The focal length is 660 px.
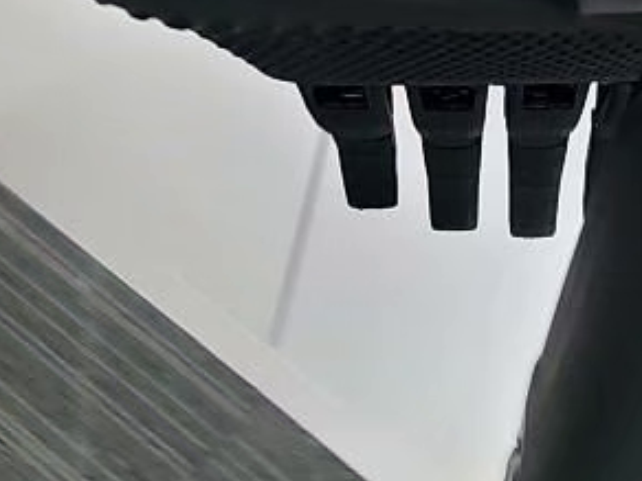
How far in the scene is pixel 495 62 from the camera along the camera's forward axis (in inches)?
3.03

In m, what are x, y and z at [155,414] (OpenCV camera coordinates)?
(-0.128, 0.140, 0.602)

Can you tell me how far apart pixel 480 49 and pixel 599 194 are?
23 millimetres

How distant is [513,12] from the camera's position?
5.8 cm

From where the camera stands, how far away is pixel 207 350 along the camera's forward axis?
638 mm

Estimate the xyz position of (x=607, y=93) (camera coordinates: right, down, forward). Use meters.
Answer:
(0.039, -0.020, 0.084)

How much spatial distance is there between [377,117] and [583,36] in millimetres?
61

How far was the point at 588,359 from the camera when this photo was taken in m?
0.064

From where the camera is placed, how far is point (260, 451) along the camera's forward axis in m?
0.594

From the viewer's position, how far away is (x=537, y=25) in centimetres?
5.9

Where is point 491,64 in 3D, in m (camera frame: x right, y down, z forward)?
(0.020, -0.021, 0.078)

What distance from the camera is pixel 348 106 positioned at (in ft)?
0.401

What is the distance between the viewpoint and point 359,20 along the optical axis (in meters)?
0.064

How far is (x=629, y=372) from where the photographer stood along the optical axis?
2.37 inches

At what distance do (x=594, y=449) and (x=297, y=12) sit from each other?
54 mm
